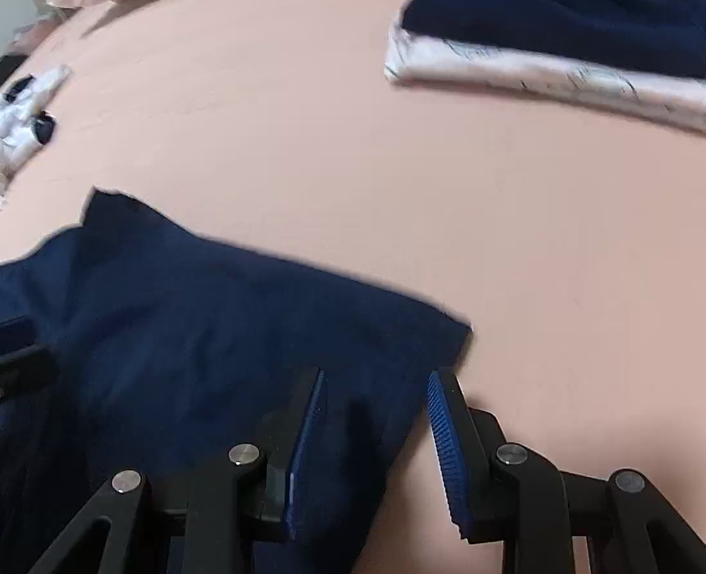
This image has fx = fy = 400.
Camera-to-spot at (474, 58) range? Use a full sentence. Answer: The camera is separated from the spot at (474, 58) by 20.4 cm.
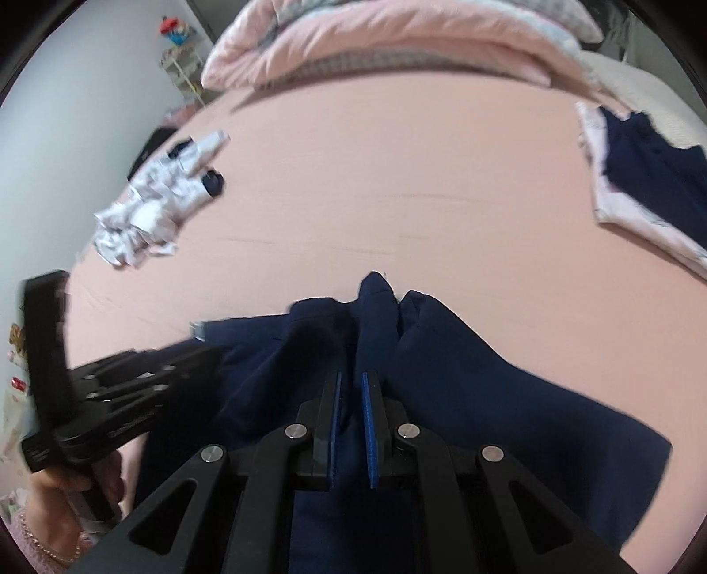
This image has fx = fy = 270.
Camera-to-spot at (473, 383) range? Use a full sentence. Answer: The camera is separated from the spot at (473, 383) by 12.7 cm.
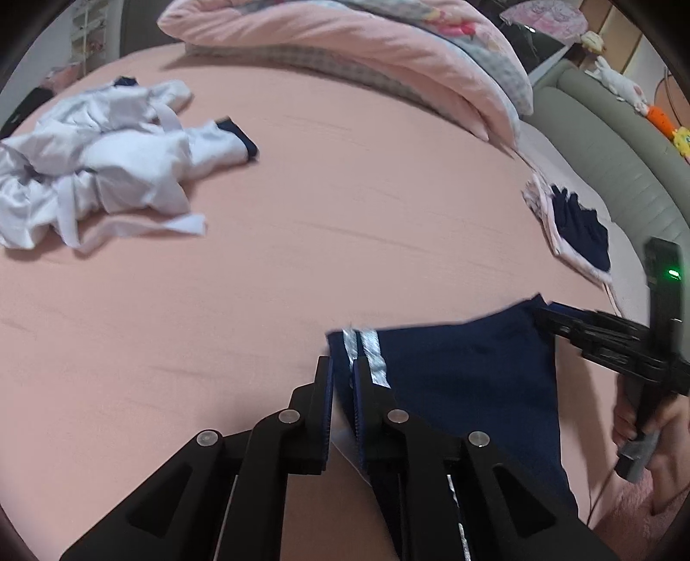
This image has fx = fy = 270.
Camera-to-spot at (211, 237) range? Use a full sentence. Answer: The camera is separated from the spot at (211, 237) by 16.4 cm.
